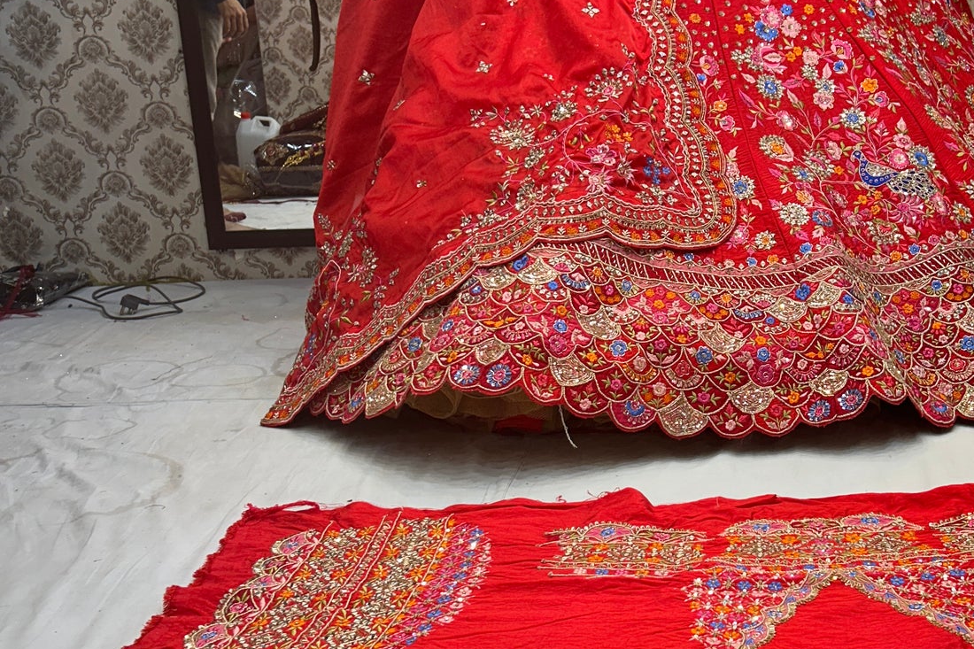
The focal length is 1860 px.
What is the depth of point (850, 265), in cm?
269.0
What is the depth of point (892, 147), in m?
2.819
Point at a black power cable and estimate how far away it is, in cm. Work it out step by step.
Pixel: (140, 302)
Endpoints: (69, 300), (204, 291)
Size in pixels = √((204 - 69)² + (300 - 291)²) = 135 px
Real size ≈ 27.4 cm
Distance = focal length · real size / size in pixels = 1860 · 27.4 / 135 = 377.5 cm
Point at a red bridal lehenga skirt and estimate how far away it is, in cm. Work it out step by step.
Pixel: (823, 192)
Endpoints: (351, 418), (966, 8)
Size in pixels = √((966 - 351)² + (418 - 8)²) = 739 px
Real size ≈ 109.8 cm
Distance = focal length · real size / size in pixels = 1860 · 109.8 / 739 = 276.4 cm
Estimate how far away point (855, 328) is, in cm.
262.5
